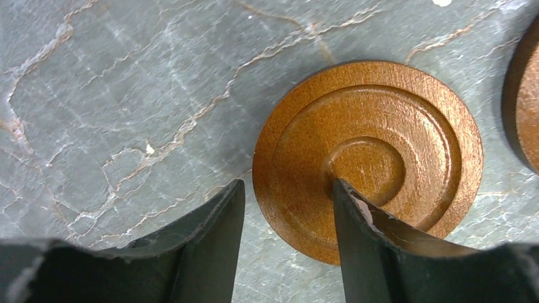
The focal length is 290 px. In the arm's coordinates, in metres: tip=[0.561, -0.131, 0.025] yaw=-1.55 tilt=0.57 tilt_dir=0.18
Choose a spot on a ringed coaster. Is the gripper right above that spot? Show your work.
Ringed coaster: at (371, 126)
Going straight down, the gripper lands at: (287, 183)
Error right in the image ≈ 0.040 m
Error up in the image ≈ 0.031 m
Image right, in the arm's axes = (cos(yaw), sin(yaw)) = (cos(-1.55), sin(-1.55)) = (0.021, -1.000)
Image up, in the arm's axes = (-sin(yaw), cos(yaw)) = (1.000, 0.021)
Move = error right × image right + error up × image up = 0.040 × (0.021, -1.000) + 0.031 × (1.000, 0.021) = (0.032, -0.039) m
Goal = tip + move = (0.561, -0.131) + (0.032, -0.039) = (0.593, -0.170) m
Distance to move = √(0.032² + (-0.039)²) = 0.050 m
Lined up (within 0.02 m)? 0.050 ≥ 0.02, so no
